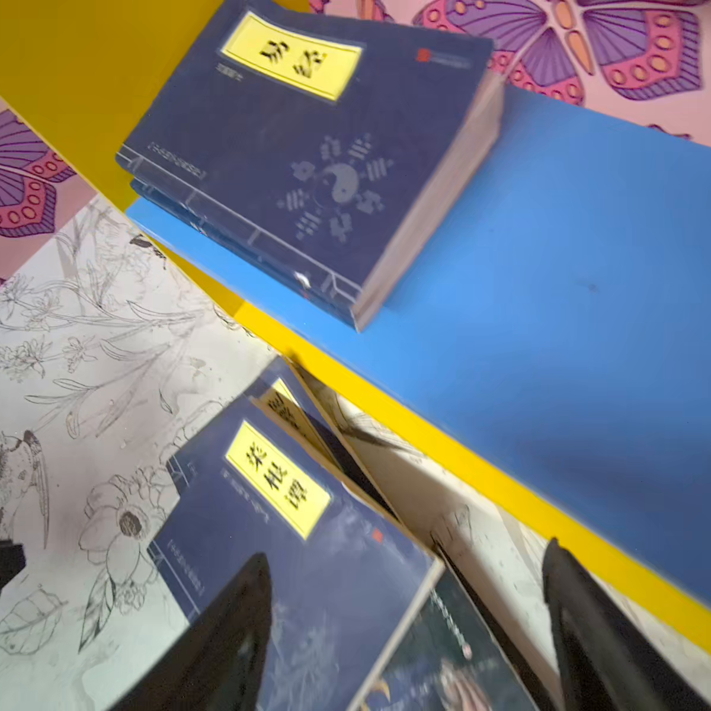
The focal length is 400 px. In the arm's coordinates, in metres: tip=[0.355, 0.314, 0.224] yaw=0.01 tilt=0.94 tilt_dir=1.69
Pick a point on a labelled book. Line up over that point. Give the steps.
Labelled book: at (269, 499)
Where the gripper would land: (443, 565)
Gap right in the image ≈ -0.122 m
Gap up in the image ≈ 0.039 m
Image right, in the arm's axes = (cos(yaw), sin(yaw)) = (cos(0.01), sin(0.01)) = (1.000, 0.010)
Image up, in the arm's axes = (-sin(yaw), cos(yaw)) = (-0.010, 1.000)
Move = gap right · image right + gap up · image up = -0.122 · (1.000, 0.010) + 0.039 · (-0.010, 1.000) = (-0.122, 0.038) m
New position = tip + move = (0.355, 0.314) + (-0.122, 0.038) = (0.233, 0.352) m
Distance to move = √((-0.122)² + 0.038²) = 0.128 m
Lined up to begin with (within 0.02 m)? 0.128 ≥ 0.02, so no
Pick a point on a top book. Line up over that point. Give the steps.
Top book: at (313, 137)
Where the gripper would land: (443, 565)
Gap right in the image ≈ -0.047 m
Gap up in the image ≈ 0.177 m
Image right, in the arm's axes = (cos(yaw), sin(yaw)) = (cos(0.01), sin(0.01)) = (1.000, 0.010)
Image up, in the arm's axes = (-sin(yaw), cos(yaw)) = (-0.010, 1.000)
Move = gap right · image right + gap up · image up = -0.047 · (1.000, 0.010) + 0.177 · (-0.010, 1.000) = (-0.049, 0.177) m
New position = tip + move = (0.355, 0.314) + (-0.049, 0.177) = (0.306, 0.491) m
Distance to move = √((-0.049)² + 0.177²) = 0.184 m
Lined up to begin with (within 0.02 m)? 0.184 ≥ 0.02, so no
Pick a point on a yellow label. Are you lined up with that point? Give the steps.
Yellow label: at (308, 63)
Where the gripper would land: (443, 565)
Gap right in the image ≈ -0.050 m
Gap up in the image ≈ 0.220 m
Image right, in the arm's axes = (cos(yaw), sin(yaw)) = (cos(0.01), sin(0.01)) = (1.000, 0.010)
Image up, in the arm's axes = (-sin(yaw), cos(yaw)) = (-0.010, 1.000)
Move = gap right · image right + gap up · image up = -0.050 · (1.000, 0.010) + 0.220 · (-0.010, 1.000) = (-0.052, 0.220) m
New position = tip + move = (0.355, 0.314) + (-0.052, 0.220) = (0.303, 0.534) m
Distance to move = √((-0.052)² + 0.220²) = 0.226 m
Lined up (within 0.02 m)? 0.226 ≥ 0.02, so no
